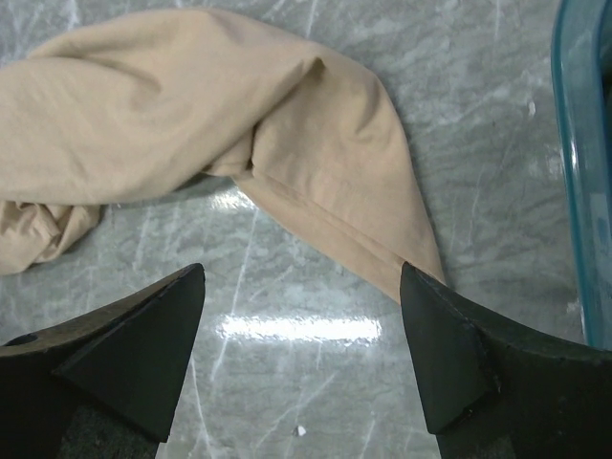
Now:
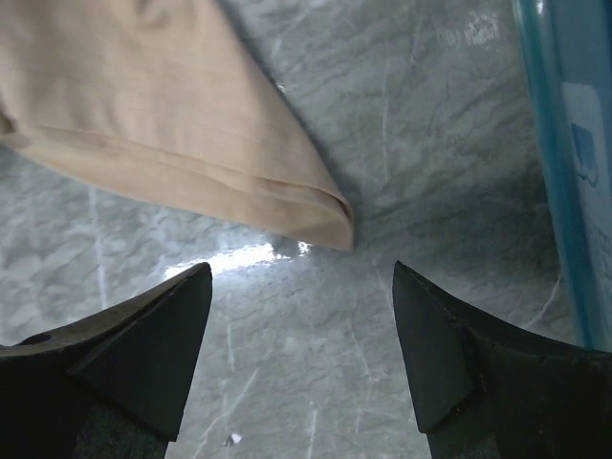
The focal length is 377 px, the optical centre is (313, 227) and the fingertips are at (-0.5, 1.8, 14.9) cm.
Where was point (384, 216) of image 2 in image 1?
[462, 270]
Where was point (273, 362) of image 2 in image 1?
[350, 369]
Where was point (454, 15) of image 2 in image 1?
[534, 145]
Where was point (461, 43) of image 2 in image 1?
[537, 163]
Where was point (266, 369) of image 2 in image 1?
[343, 374]
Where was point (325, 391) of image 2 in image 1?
[386, 405]
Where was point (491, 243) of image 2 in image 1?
[543, 308]
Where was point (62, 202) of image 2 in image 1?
[236, 214]
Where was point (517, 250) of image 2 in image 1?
[565, 318]
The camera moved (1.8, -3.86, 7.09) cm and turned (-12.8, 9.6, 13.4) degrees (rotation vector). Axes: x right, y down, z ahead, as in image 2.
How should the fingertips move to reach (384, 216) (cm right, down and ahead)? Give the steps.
In image 1: (462, 270)
Lens distortion: small
Without the rotation = (462, 270) rotated by (12.8, -9.6, -13.4) degrees = (390, 159)
Disparity in y = 159 - 216 = -57 px
Pixels from centre = 159 - 227 = -68 px
Depth = (focal length * move down - pixels from centre * move ahead) / disparity = (377 * (-3.86) - (-68) * 7.09) / (-57) = (-1455.22 - (-482.12)) / (-57) = -973.1 / (-57) = 17.1 cm
Right of the camera = (x - centre x) * depth / focal length = (384 - 313) * 17.1 / 377 = 3.2 cm
Down from the camera = (y - centre y) * depth / focal length = (216 - 227) * 17.1 / 377 = -0.5 cm
From the fingertips = (right, down, depth) - fingertips = (3.2, -0.5, 17.1) - (-0.5, 1.8, 14.9) = (3.7, -2.3, 2.2) cm
Between the fingers? no
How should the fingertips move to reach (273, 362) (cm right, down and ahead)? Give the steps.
In image 1: (350, 369)
Lens distortion: small
Without the rotation = (350, 369) rotated by (12.8, -9.6, -13.4) degrees = (307, 274)
Disparity in y = 274 - 362 = -88 px
Pixels from centre = 274 - 227 = 47 px
Depth = (focal length * move down - pixels from centre * move ahead) / disparity = (377 * (-3.86) - 47 * 7.09) / (-88) = (-1455.22 - 333.23) / (-88) = -1788.45 / (-88) = 20.3 cm
Right of the camera = (x - centre x) * depth / focal length = (273 - 313) * 20.3 / 377 = -2.2 cm
Down from the camera = (y - centre y) * depth / focal length = (362 - 227) * 20.3 / 377 = 7.3 cm
From the fingertips = (right, down, depth) - fingertips = (-2.2, 7.3, 20.3) - (-0.5, 1.8, 14.9) = (-1.7, 5.5, 5.4) cm
Between the fingers? no
